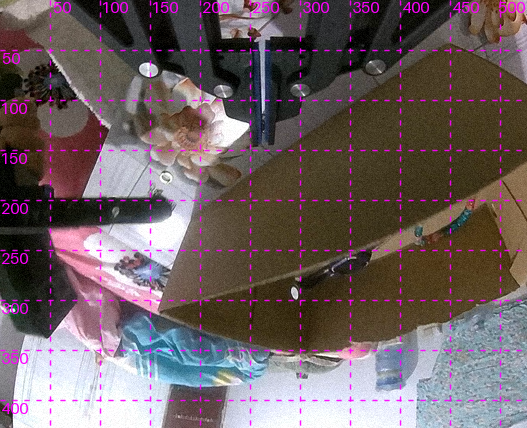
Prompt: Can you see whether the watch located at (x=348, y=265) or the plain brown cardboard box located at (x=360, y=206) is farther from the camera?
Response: The watch.

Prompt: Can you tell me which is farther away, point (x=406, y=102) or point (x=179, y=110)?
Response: Point (x=179, y=110).

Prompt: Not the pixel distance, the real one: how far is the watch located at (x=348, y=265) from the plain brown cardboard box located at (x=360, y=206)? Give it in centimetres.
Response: 20.1 centimeters.

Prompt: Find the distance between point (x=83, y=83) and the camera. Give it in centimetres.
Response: 15.3 centimeters.

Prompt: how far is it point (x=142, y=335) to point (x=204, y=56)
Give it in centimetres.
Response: 70.7 centimeters.

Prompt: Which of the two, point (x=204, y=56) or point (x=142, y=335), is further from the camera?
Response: Point (x=142, y=335).

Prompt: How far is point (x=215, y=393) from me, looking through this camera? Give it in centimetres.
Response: 228.7 centimeters.

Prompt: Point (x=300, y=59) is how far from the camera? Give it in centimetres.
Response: 6.4 centimeters.

